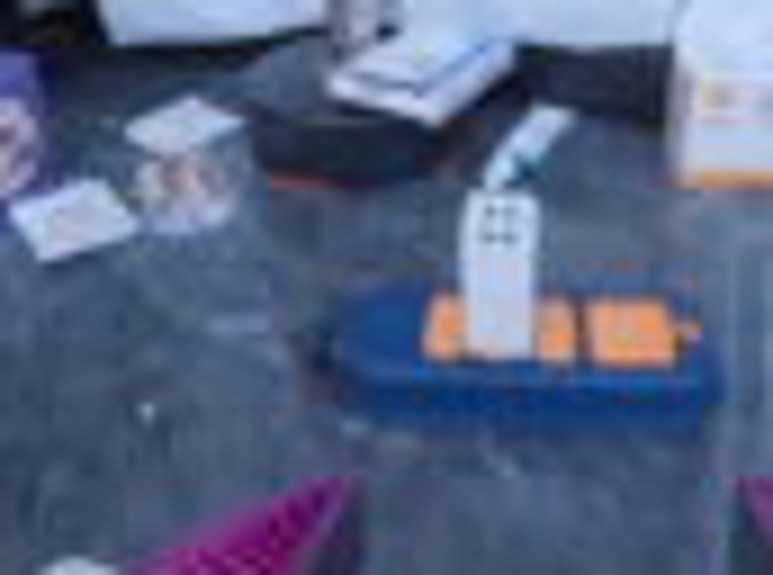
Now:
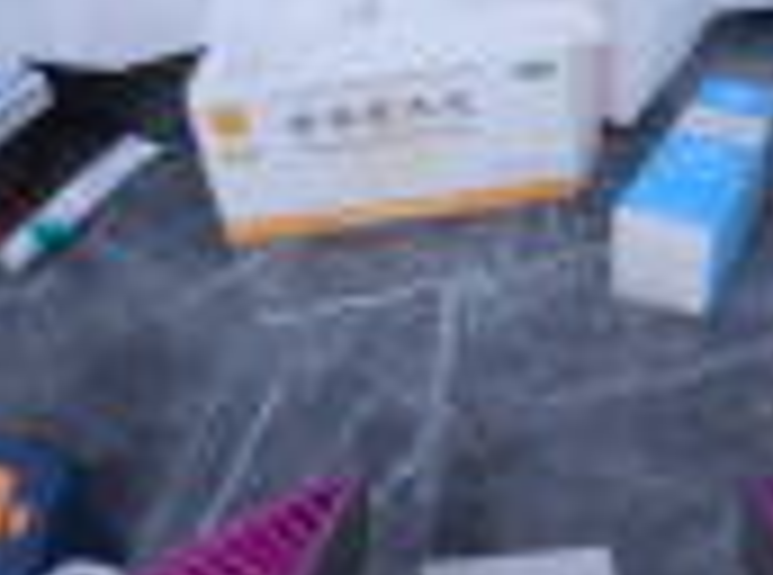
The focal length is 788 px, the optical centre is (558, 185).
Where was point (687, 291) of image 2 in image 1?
out of view
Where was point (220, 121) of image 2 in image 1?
[712, 95]
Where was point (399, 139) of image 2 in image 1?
out of view
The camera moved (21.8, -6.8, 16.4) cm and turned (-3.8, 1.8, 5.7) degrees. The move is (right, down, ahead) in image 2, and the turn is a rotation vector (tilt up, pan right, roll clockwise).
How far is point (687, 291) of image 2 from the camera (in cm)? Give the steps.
Match in image 1: out of view, so can't triangulate
Depth by eye ≈ 30.2 cm
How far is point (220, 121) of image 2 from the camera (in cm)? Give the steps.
Match in image 1: (712, 95)
Lens distortion: too large to triangulate
Depth by eye ≈ 31.6 cm
